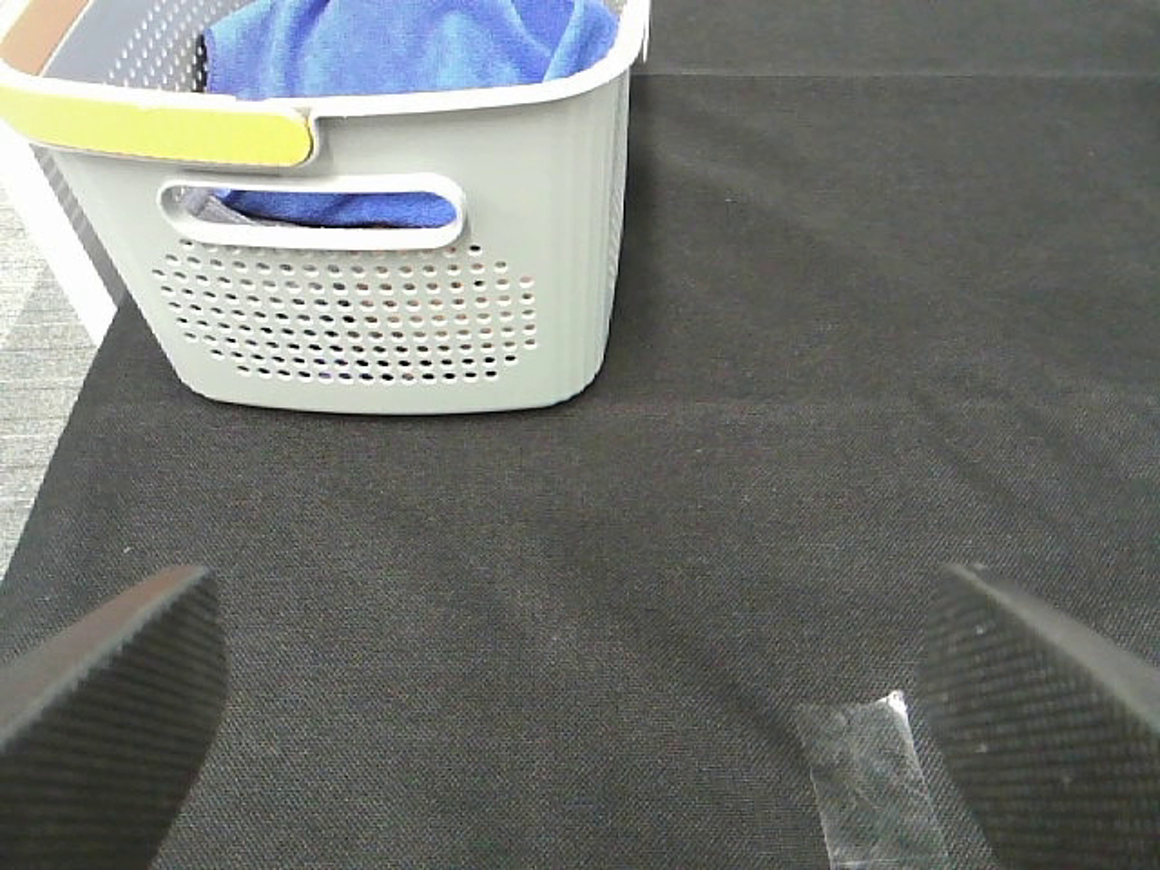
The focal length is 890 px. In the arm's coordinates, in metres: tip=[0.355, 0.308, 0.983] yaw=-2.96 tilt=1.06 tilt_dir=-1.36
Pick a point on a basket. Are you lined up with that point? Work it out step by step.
Basket: pixel (381, 290)
Spot straight below the gripper: below the picture
Error right in the picture ≈ -0.093 m
Error up in the picture ≈ 0.245 m
Picture right, in the arm's axes = (cos(yaw), sin(yaw)) = (cos(-2.96), sin(-2.96)) = (-0.984, -0.181)
Picture up, in the arm's axes = (-sin(yaw), cos(yaw)) = (0.181, -0.984)
Move = error right · picture right + error up · picture up = -0.093 · (-0.984, -0.181) + 0.245 · (0.181, -0.984) = (0.136, -0.224) m
Target = tip + move = (0.355, 0.308) + (0.136, -0.224) = (0.491, 0.084) m
Length of the move = √(0.136² + (-0.224)²) = 0.262 m
Lined up (within 0.02 m)? 0.262 ≥ 0.02, so no
